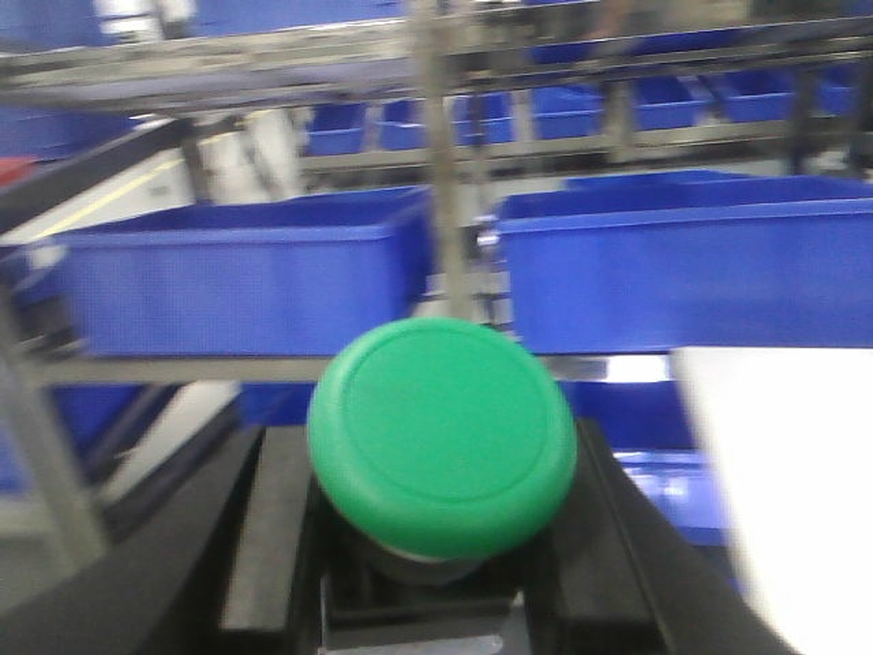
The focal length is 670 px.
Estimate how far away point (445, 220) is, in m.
0.801
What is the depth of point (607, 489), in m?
0.095
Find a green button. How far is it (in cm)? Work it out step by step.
Location: (439, 434)
Opposite edges: (337, 509), (545, 370)
Size in pixels = √((545 - 337)² + (509 - 370)²) = 250 px
Real size ≈ 3.4 cm
Distance from the camera = focal length × real size / size in pixels = 670 × 3.4 / 250 = 9.1 cm
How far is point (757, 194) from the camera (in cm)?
103.5
